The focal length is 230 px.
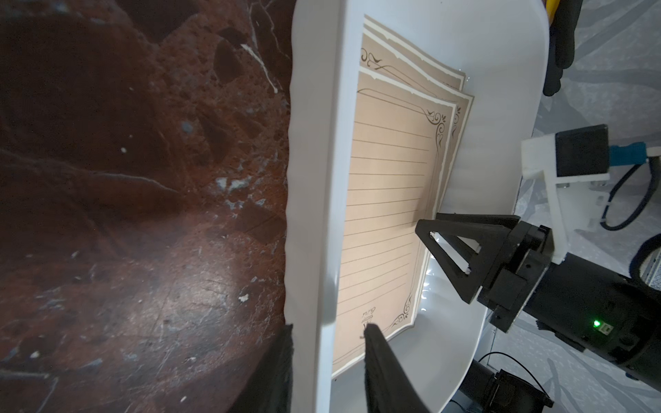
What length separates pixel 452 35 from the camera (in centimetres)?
19.0

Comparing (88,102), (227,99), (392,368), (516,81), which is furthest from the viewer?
(516,81)

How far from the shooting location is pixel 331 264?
0.091 metres

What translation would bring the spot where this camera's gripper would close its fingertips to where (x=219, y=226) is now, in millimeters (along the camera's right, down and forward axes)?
(-63, -39, 37)

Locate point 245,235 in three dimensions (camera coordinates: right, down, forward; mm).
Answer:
(-51, 18, 144)

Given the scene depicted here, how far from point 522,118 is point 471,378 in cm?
44.6

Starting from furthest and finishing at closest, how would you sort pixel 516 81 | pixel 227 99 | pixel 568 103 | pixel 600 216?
1. pixel 568 103
2. pixel 516 81
3. pixel 600 216
4. pixel 227 99

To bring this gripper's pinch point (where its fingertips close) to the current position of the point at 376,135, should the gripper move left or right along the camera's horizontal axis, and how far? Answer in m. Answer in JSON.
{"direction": "right", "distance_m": 0.038}

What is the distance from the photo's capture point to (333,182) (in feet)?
0.274

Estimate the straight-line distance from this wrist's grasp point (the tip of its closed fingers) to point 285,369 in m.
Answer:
0.023

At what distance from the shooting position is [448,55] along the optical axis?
0.702 ft

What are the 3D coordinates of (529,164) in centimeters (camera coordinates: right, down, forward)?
(15.7, -3.0, 18.0)

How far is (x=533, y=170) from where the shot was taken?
179 mm

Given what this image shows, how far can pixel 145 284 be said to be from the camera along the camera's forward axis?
116 millimetres

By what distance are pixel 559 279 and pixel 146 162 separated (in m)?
0.278

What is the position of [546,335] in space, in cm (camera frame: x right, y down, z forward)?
(58.0, 32.5, 61.4)

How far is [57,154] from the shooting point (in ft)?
0.292

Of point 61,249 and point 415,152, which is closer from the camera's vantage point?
point 61,249

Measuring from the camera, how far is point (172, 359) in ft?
0.434

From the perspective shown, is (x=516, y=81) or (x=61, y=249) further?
(x=516, y=81)

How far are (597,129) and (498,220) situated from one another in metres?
0.099

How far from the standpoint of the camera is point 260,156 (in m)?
0.138

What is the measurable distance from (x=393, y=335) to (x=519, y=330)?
0.628m

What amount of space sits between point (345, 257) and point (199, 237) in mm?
112

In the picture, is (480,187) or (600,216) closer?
(600,216)

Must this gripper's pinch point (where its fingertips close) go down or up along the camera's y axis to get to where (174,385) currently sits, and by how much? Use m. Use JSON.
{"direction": "down", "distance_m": 0.049}

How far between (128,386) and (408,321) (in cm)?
27.6
